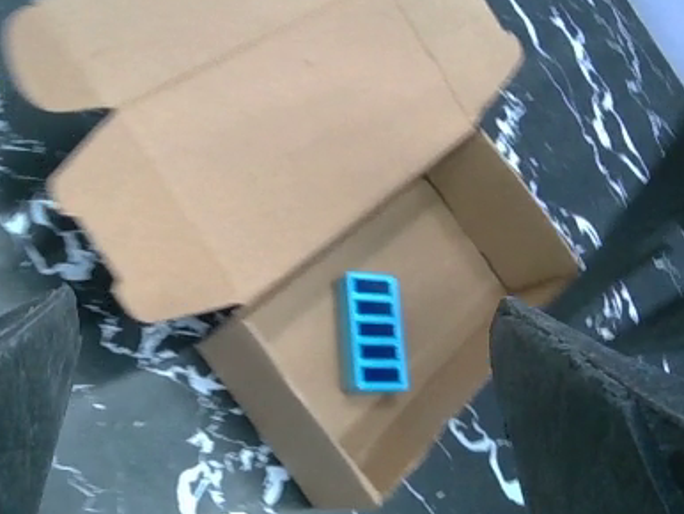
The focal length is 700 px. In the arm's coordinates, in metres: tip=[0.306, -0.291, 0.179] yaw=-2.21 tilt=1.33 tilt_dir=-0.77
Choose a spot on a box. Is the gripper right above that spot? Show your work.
Box: at (266, 133)
Where the gripper would land: (97, 421)
Error right in the image ≈ 0.044 m
Error up in the image ≈ 0.115 m
Image right, in the arm's axes = (cos(yaw), sin(yaw)) = (cos(-2.21), sin(-2.21)) = (-0.597, -0.803)
Image up, in the arm's axes = (-sin(yaw), cos(yaw)) = (0.803, -0.597)
Move = error right × image right + error up × image up = 0.044 × (-0.597, -0.803) + 0.115 × (0.803, -0.597) = (0.066, -0.104) m
New position = tip + move = (0.306, -0.291) + (0.066, -0.104) = (0.372, -0.395) m
Distance to move = √(0.066² + (-0.104)²) = 0.123 m
Lined up (within 0.02 m)? 0.123 ≥ 0.02, so no
